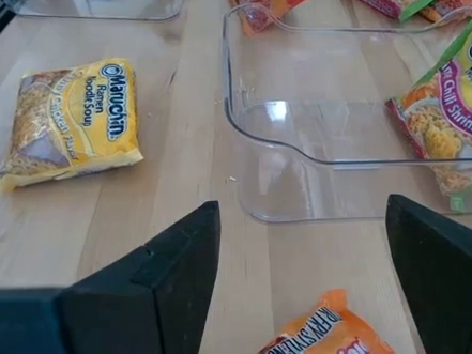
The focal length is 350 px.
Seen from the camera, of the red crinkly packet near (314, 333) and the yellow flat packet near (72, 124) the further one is the yellow flat packet.
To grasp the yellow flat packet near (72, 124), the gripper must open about 0.103 meters.
